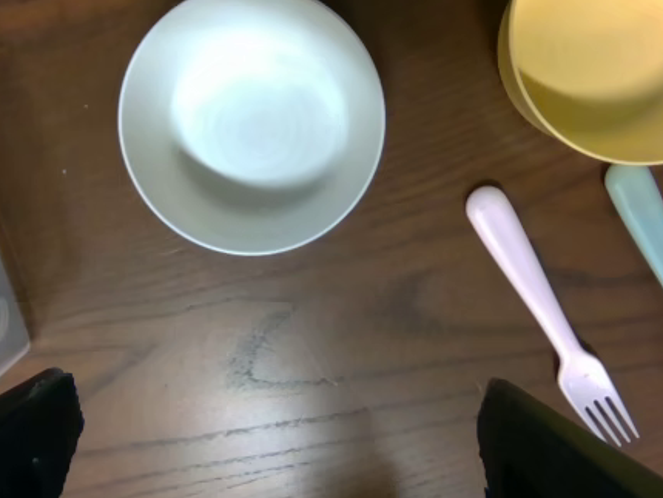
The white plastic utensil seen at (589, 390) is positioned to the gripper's right.
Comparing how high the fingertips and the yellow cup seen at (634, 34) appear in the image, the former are lower.
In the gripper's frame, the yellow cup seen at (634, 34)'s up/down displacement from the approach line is 58 mm up.
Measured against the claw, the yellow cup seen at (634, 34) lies right.
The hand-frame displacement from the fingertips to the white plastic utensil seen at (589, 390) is 176 mm right, 124 mm down and 144 mm forward.
